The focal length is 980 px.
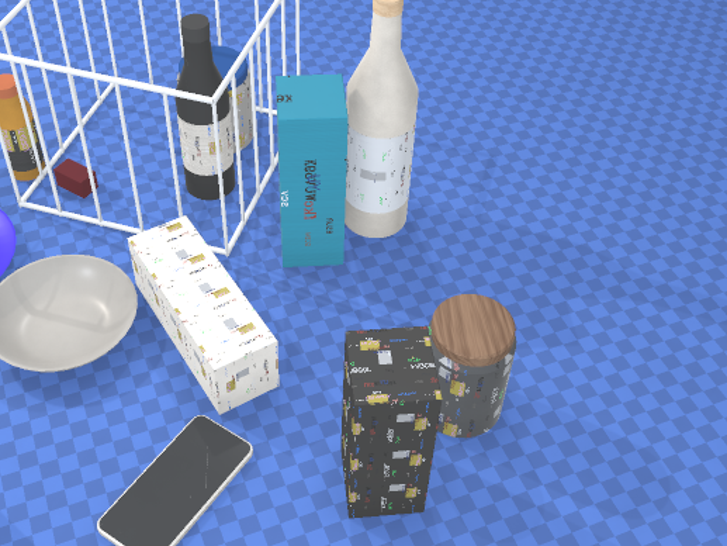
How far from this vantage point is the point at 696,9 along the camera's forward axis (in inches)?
58.99

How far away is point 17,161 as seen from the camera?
116.0cm

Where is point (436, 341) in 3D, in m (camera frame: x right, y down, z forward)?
(0.066, 0.061, 0.885)

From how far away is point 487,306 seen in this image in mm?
908

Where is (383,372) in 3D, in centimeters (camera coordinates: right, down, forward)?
(1.6, 7.9, 79.0)

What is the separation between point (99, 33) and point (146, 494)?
0.762m

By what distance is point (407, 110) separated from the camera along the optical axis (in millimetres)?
1014

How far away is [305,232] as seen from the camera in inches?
41.97

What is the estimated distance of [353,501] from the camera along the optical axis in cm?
87.8

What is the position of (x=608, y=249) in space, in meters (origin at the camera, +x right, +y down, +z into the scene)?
(0.285, -0.027, 1.142)

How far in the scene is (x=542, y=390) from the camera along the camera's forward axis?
3.294 ft

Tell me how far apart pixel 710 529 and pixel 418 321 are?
0.350 metres

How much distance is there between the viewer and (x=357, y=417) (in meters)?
0.781

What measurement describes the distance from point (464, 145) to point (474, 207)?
11.5 centimetres

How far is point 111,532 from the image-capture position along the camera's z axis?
873 millimetres
